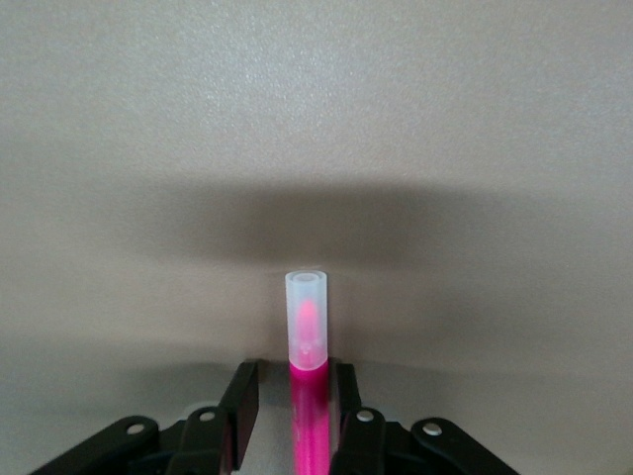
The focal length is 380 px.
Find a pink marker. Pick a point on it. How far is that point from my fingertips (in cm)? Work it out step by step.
Where the fingertips would meet: at (295, 386), depth ≈ 16.4 cm
Pink marker: at (307, 286), depth ≈ 14.4 cm
Ahead = object depth - fingertip depth = 14.4 - 16.4 = -2.0 cm
Right of the fingertips ≈ 0.6 cm
Down from the fingertips ≈ -4.6 cm
Distance = sqrt(ahead^2 + right^2 + down^2) = sqrt((-2.0)^2 + 0.6^2 + (-4.6)^2) = 5.1 cm
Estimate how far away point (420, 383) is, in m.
0.162
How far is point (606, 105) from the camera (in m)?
0.134
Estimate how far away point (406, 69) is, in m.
0.131
